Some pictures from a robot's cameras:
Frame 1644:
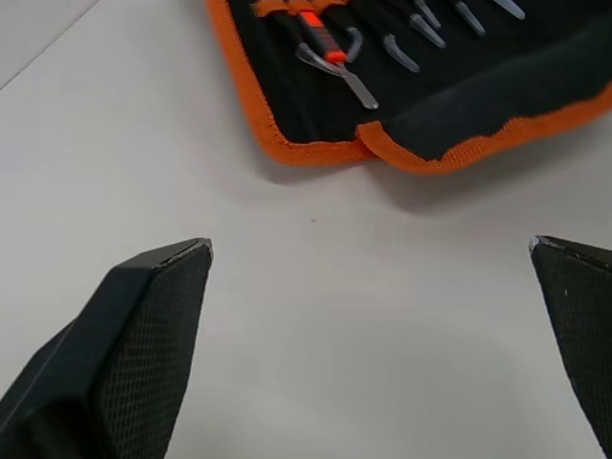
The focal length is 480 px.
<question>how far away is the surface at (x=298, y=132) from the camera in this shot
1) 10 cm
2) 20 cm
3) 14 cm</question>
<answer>2) 20 cm</answer>
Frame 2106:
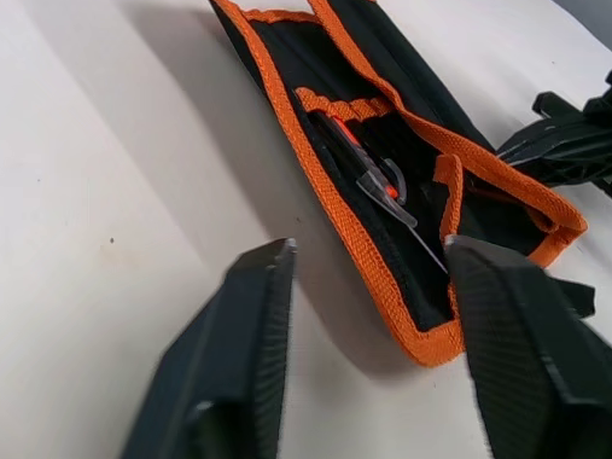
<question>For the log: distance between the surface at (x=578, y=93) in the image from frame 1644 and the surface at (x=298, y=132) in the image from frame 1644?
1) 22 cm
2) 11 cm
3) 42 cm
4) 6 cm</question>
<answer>2) 11 cm</answer>
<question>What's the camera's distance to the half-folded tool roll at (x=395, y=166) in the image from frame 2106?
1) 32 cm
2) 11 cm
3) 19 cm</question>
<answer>3) 19 cm</answer>
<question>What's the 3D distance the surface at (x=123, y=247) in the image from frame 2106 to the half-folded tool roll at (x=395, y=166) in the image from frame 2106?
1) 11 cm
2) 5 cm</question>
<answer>1) 11 cm</answer>
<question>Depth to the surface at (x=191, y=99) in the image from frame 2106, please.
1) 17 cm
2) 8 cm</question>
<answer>1) 17 cm</answer>
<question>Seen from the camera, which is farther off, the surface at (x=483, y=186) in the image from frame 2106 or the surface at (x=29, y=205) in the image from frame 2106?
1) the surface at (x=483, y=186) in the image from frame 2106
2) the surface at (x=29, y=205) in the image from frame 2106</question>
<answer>1) the surface at (x=483, y=186) in the image from frame 2106</answer>
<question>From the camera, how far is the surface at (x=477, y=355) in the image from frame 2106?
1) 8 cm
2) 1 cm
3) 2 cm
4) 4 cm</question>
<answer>1) 8 cm</answer>
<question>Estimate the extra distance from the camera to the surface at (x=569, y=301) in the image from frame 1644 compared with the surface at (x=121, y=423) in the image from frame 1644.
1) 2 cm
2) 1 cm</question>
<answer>1) 2 cm</answer>
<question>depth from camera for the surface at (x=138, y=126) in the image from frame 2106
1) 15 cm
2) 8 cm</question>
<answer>1) 15 cm</answer>
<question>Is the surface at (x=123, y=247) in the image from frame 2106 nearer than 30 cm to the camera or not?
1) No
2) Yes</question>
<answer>2) Yes</answer>
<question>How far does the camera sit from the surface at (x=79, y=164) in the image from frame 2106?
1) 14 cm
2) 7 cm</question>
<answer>1) 14 cm</answer>
